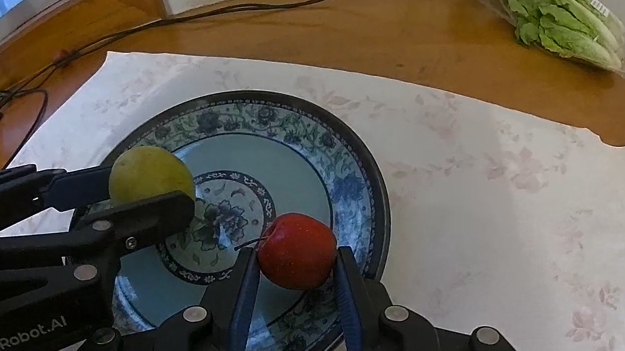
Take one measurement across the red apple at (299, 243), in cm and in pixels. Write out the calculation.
True size ≈ 3.0 cm
Edge pixels: (280, 287), (312, 217)
Apparent size = √((312 - 280)² + (287 - 217)²) = 77 px
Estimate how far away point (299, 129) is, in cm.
18.1
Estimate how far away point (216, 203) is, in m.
0.16
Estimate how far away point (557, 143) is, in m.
0.17
